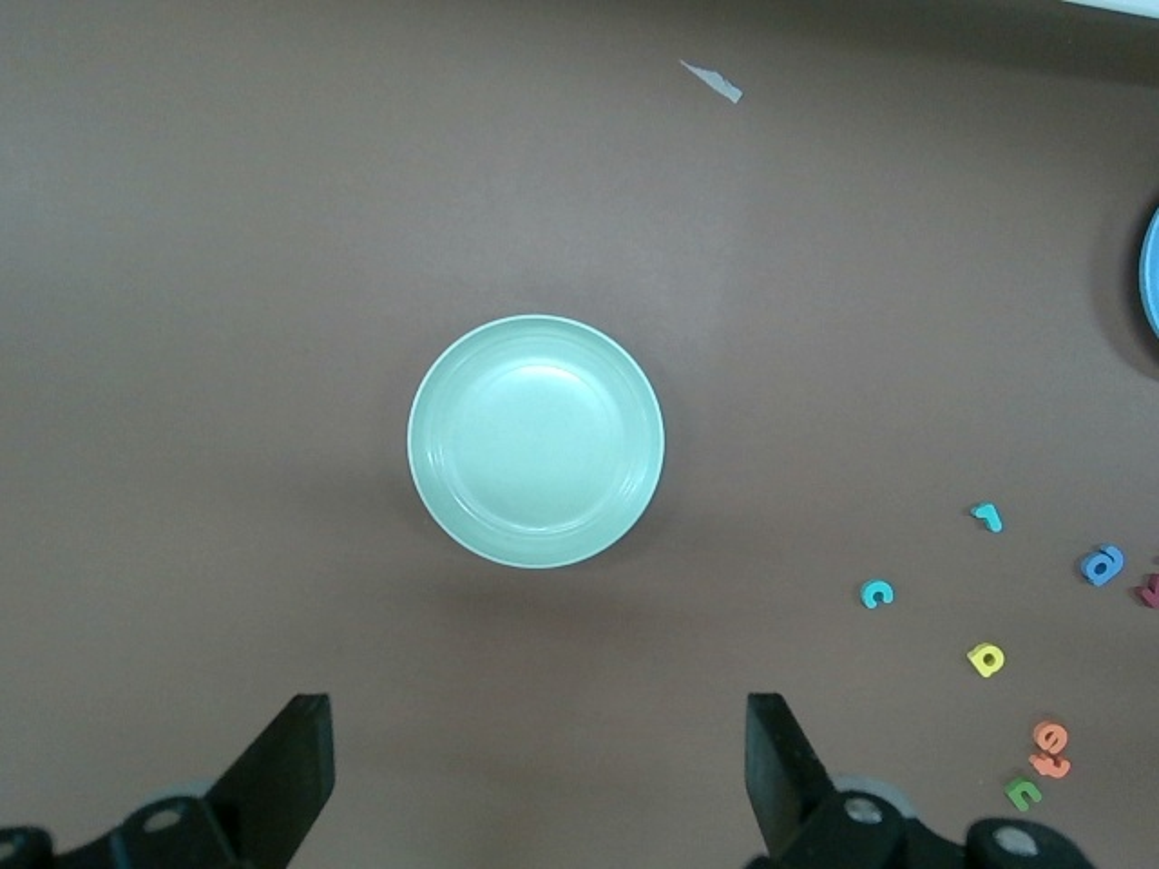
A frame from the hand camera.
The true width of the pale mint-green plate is 19.8 cm.
